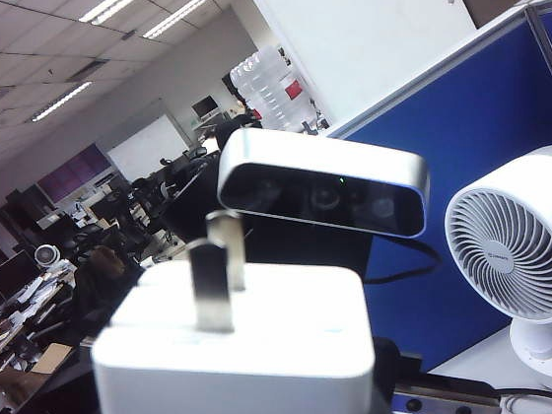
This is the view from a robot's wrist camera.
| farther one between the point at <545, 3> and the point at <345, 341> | the point at <545, 3> |
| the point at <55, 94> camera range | 5.766 m |
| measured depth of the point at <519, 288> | 0.529 m |
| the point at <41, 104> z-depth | 5.737 m |
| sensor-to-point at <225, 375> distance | 0.067 m |
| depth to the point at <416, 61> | 2.171 m |
